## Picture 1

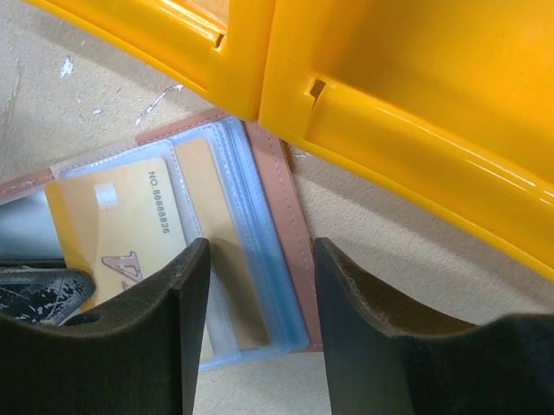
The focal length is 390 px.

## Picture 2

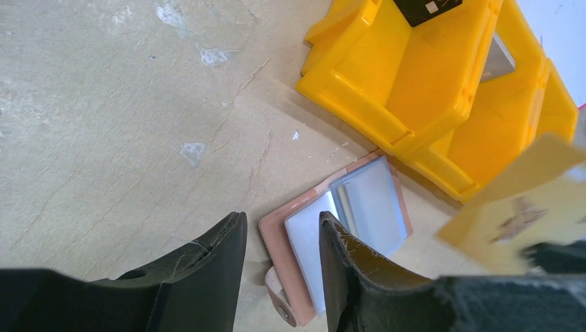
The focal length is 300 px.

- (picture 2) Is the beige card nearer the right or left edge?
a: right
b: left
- a
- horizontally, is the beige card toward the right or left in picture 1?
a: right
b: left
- b
